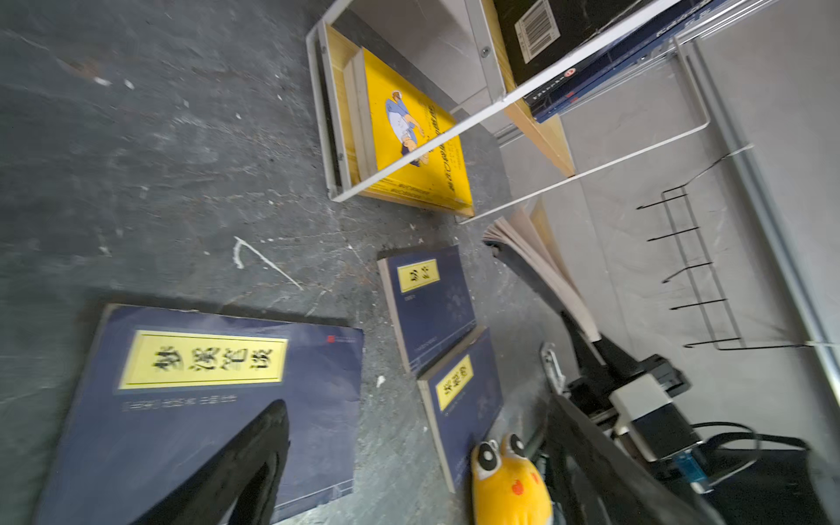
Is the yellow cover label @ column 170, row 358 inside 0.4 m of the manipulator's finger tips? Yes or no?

yes

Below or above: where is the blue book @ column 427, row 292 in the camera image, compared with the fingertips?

above

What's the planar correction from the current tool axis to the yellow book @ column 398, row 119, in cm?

left by 2.1 cm, up by 6.0 cm

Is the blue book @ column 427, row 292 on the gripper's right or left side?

right

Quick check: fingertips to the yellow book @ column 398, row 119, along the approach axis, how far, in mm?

around 325 mm

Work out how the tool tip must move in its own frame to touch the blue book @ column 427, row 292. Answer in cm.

right by 1.5 cm, down by 14.7 cm, forward by 28.1 cm

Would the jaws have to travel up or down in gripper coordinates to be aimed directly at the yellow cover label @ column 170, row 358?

down

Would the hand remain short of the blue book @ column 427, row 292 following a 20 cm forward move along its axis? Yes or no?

yes

